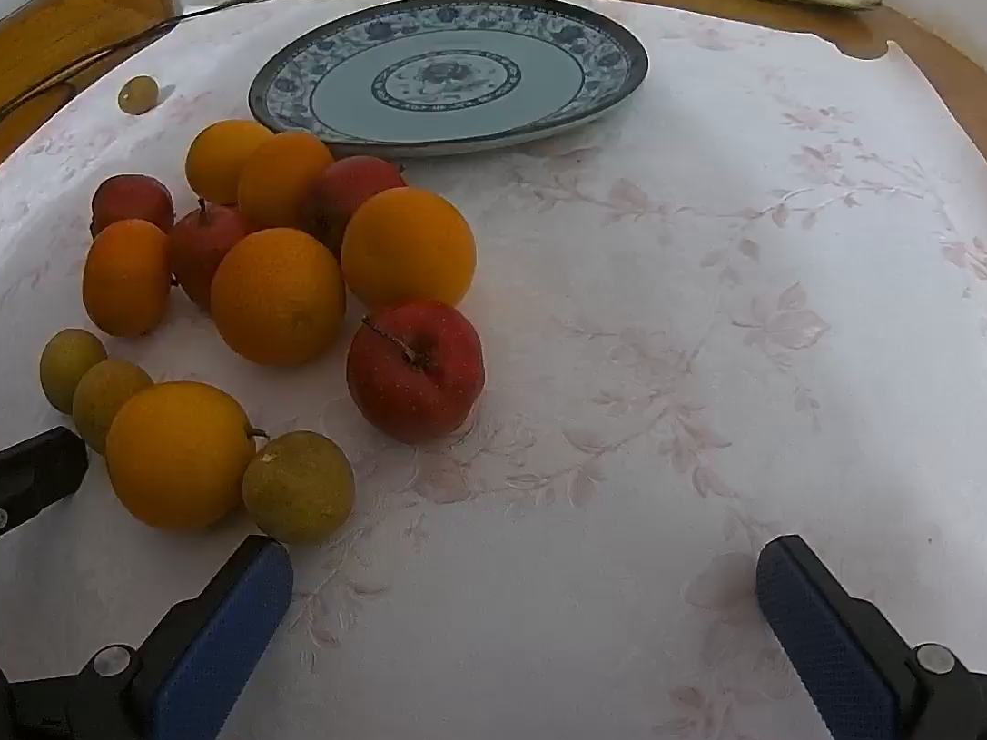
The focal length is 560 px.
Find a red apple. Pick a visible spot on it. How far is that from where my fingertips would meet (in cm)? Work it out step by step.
Where the fingertips would meet: at (529, 536), depth ≈ 12.9 cm
Red apple: at (416, 359), depth ≈ 11.0 cm
Ahead = object depth - fingertip depth = 11.0 - 12.9 = -1.9 cm
Right of the fingertips ≈ -2.3 cm
Down from the fingertips ≈ -4.1 cm
Distance = √(ahead² + right² + down²) = √((-1.9)² + (-2.3)² + (-4.1)²) = 5.1 cm
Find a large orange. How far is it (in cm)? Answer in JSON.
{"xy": [280, 298], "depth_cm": 12.0}
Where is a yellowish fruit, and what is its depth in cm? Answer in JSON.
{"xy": [300, 478], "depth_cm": 10.2}
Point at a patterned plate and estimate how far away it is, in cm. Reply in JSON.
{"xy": [446, 72], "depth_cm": 22.9}
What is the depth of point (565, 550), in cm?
11.5
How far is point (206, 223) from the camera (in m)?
0.135
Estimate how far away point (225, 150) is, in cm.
16.1
